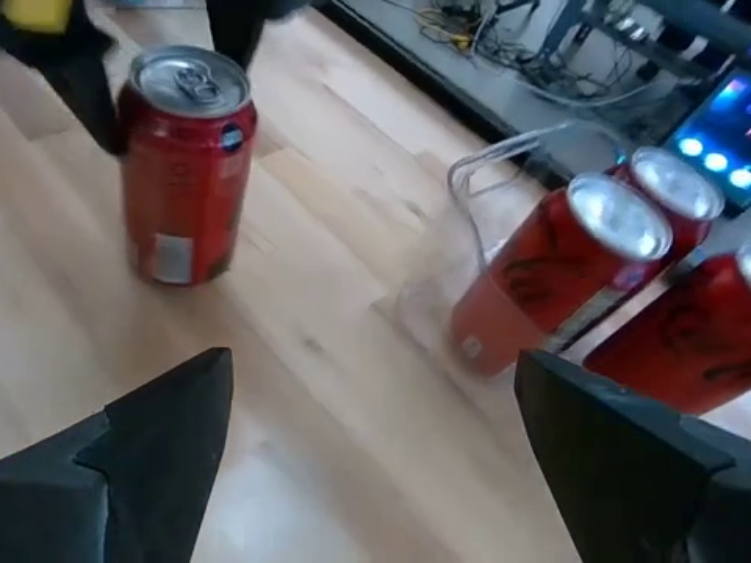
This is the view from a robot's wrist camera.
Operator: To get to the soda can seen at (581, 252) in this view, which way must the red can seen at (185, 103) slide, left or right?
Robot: right
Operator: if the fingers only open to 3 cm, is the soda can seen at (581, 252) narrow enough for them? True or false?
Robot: false
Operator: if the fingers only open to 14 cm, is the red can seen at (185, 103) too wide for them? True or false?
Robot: false
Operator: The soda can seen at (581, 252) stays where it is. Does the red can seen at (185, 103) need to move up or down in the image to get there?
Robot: down
